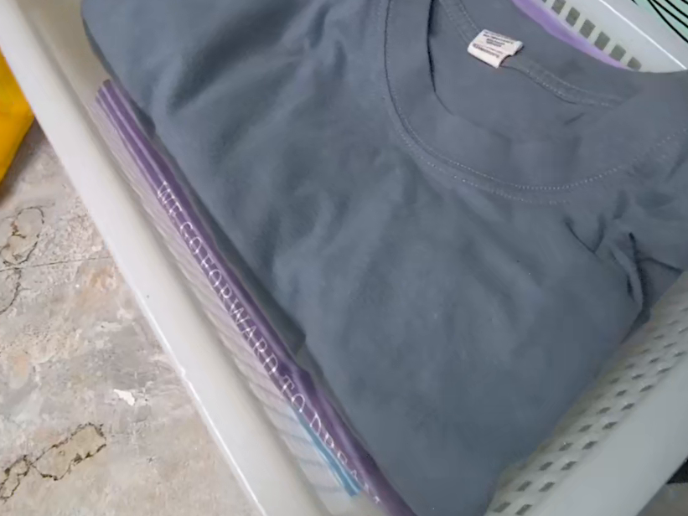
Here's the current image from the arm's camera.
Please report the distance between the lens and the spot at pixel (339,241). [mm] Approximately 234 mm.
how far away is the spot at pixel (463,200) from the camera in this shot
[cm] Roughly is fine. Looks like 25 cm.
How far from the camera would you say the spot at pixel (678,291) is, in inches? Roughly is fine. Its depth is about 10 in.
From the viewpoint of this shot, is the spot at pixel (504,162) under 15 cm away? No
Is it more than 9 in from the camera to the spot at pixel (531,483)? No
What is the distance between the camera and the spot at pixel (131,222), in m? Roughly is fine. It's roughly 0.19 m from the lens.
